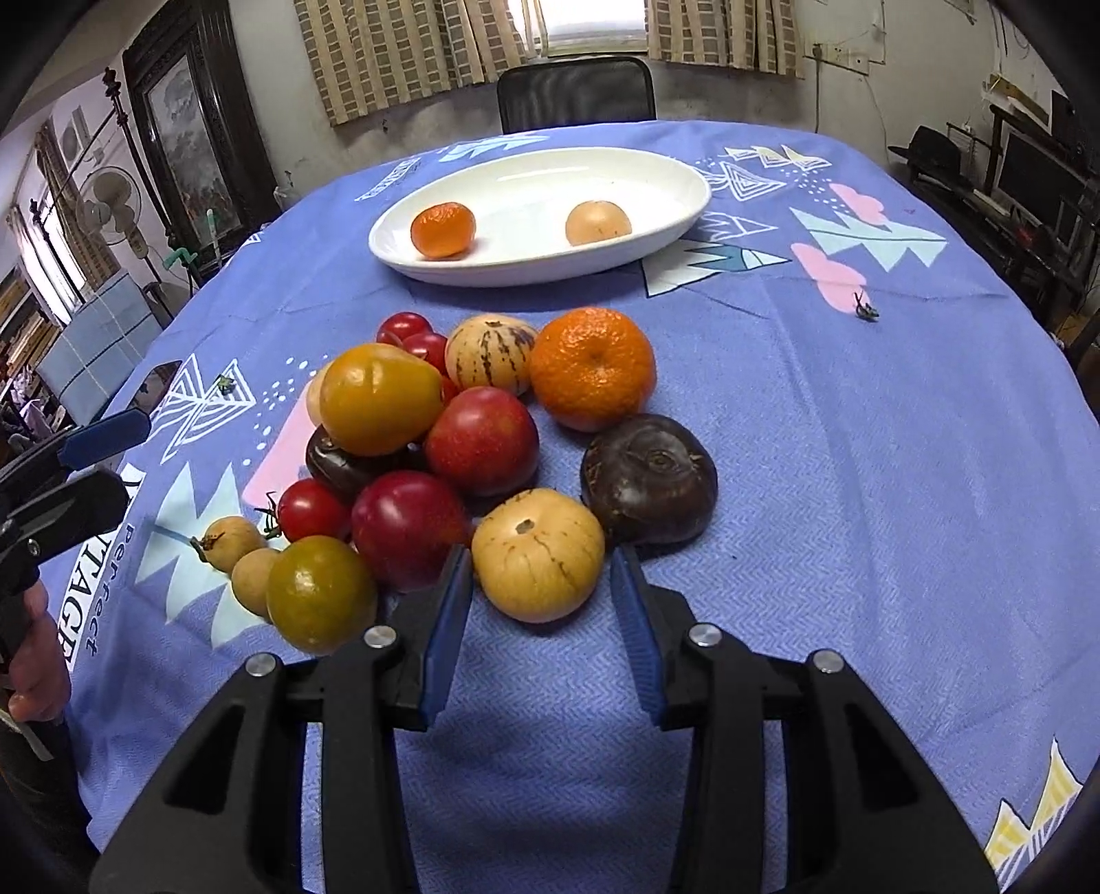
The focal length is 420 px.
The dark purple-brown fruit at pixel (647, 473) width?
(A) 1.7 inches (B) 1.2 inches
A

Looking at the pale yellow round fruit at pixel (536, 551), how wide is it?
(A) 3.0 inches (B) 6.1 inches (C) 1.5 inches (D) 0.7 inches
C

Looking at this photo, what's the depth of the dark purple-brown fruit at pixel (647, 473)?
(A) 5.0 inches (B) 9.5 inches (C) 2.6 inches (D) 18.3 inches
A

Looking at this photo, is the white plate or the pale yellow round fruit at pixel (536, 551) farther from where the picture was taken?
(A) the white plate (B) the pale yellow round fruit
A

